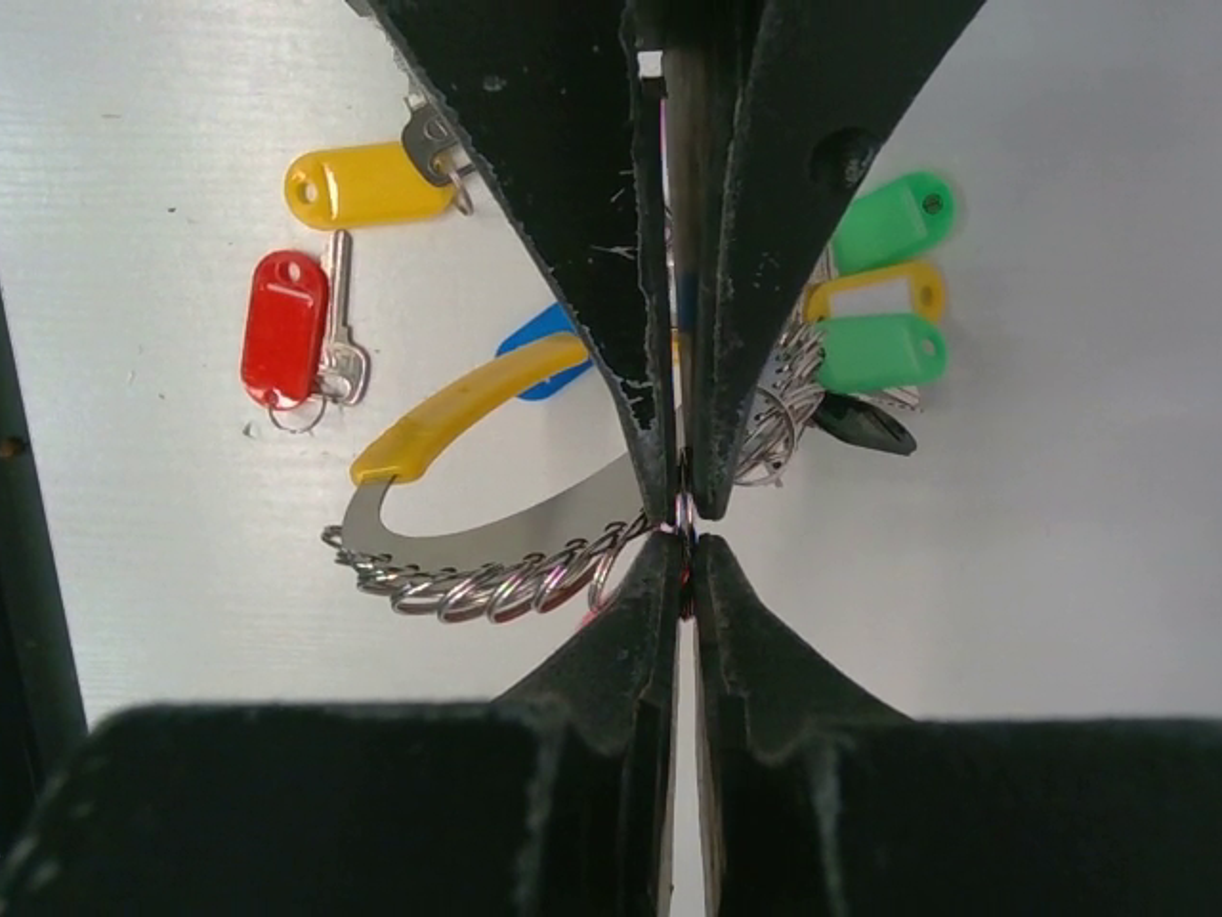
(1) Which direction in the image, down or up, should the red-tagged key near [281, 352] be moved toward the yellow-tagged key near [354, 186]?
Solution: Up
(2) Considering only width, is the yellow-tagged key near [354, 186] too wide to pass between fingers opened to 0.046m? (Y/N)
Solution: N
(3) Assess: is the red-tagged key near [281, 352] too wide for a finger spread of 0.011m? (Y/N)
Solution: Y
